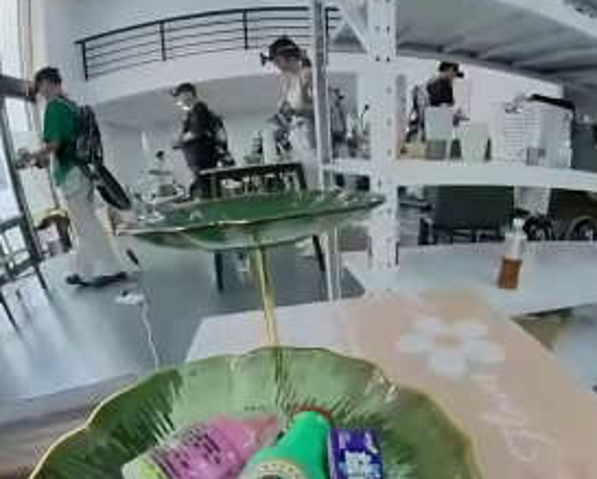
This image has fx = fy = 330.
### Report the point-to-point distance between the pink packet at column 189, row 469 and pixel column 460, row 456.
109 millimetres

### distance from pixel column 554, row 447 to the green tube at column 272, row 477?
356 millimetres

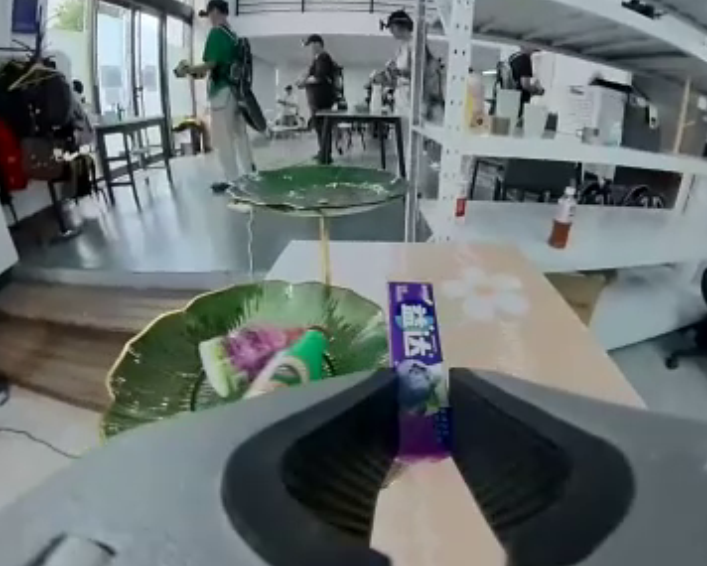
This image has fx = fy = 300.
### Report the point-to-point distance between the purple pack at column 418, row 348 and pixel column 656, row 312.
1880 millimetres

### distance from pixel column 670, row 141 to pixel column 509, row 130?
785 millimetres

